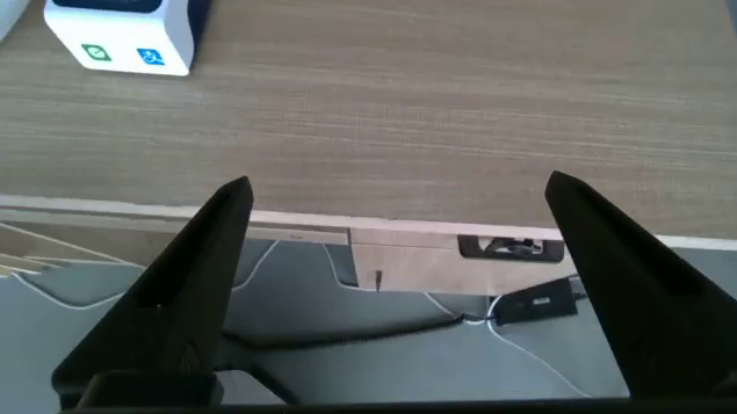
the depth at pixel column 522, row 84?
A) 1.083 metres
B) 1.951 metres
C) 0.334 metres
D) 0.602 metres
C
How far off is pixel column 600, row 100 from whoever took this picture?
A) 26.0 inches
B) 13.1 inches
B
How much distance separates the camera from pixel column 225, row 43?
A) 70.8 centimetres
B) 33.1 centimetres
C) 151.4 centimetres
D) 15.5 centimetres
B
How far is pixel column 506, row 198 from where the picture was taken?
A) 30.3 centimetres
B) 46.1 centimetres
A
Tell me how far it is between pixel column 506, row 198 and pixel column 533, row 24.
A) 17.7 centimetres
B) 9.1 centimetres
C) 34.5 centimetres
A
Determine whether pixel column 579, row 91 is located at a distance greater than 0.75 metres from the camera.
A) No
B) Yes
A
